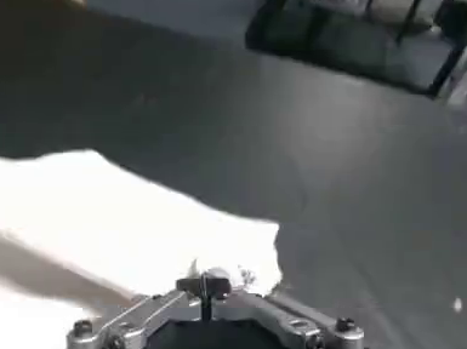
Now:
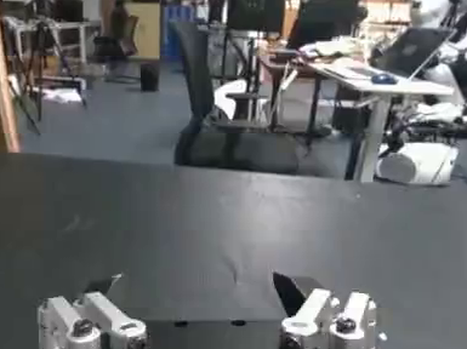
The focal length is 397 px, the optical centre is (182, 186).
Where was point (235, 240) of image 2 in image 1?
[309, 157]
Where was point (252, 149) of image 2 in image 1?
[337, 39]
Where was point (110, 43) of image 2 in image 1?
out of view
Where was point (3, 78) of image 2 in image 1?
out of view
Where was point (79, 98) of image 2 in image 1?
out of view
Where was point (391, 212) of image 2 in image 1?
out of view
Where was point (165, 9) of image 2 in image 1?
out of view
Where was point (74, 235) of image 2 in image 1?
[134, 118]
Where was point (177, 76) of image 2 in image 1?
out of view
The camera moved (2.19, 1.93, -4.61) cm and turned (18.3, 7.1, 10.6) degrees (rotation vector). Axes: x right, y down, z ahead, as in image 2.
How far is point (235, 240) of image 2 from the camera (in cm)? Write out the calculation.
Same point in image 1: (309, 157)
Lens distortion: small
Without the rotation = (309, 157) rotated by (-18.3, -7.1, -10.6) degrees = (263, 266)
Disparity in x = 263 - 235 = 28 px
Pixels from centre = 263 - 182 = 81 px
Depth = (focal length * move right - pixels from centre * move ahead) / disparity = (397 * 2.19 - 81 * (-4.61)) / 28 = (869.43 - (-373.41)) / 28 = 1242.84 / 28 = 44.4 cm
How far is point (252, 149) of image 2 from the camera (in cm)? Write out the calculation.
Same point in image 1: (337, 39)
Lens distortion: small
Without the rotation = (337, 39) rotated by (-18.3, -7.1, -10.6) degrees = (259, 155)
Disparity in x = 259 - 252 = 7 px, too small to triangulate
Depth ~ 169.2 cm
